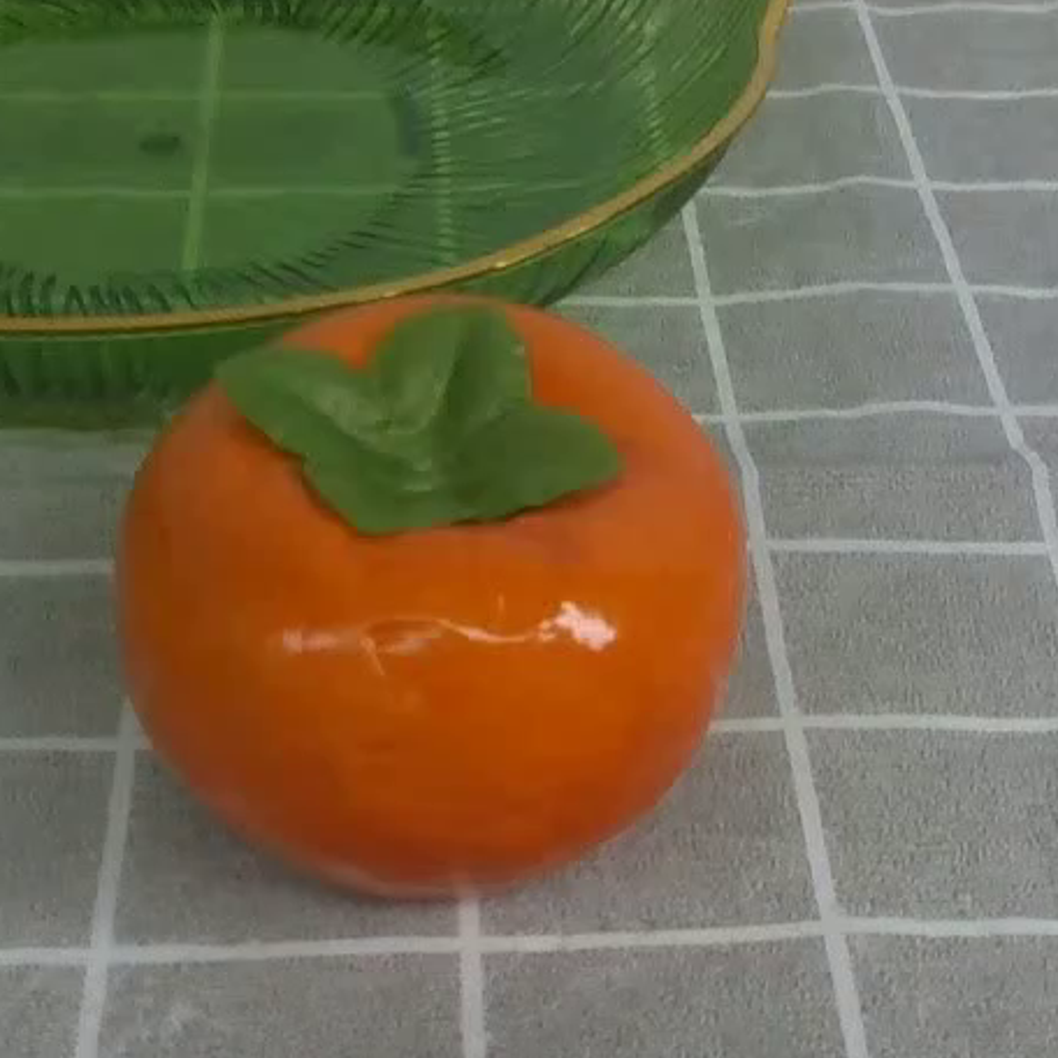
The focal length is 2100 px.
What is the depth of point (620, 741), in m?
0.251
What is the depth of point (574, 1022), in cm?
26.6
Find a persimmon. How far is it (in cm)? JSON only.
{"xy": [425, 625], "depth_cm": 24.2}
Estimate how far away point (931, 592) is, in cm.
32.8
